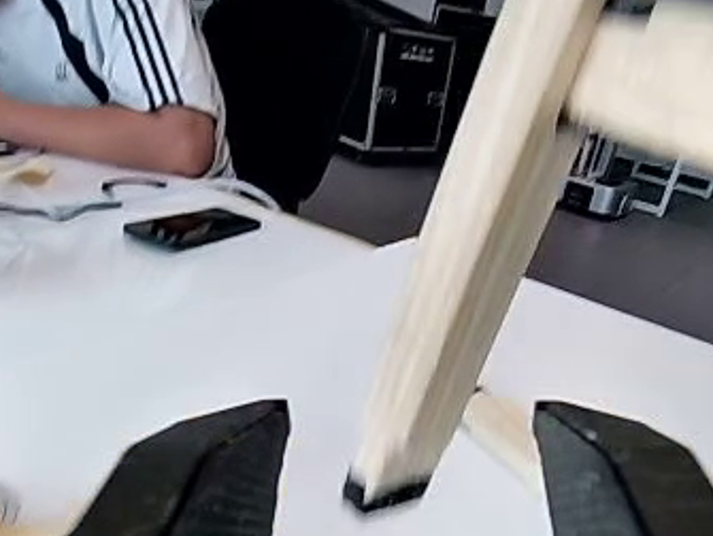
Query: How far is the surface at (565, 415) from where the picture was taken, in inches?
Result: 3.3 inches
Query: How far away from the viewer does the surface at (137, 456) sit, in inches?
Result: 2.9 inches
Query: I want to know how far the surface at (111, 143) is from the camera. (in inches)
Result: 40.5 inches
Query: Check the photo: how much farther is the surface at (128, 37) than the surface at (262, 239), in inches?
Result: 8.5 inches
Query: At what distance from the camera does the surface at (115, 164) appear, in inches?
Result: 41.0 inches
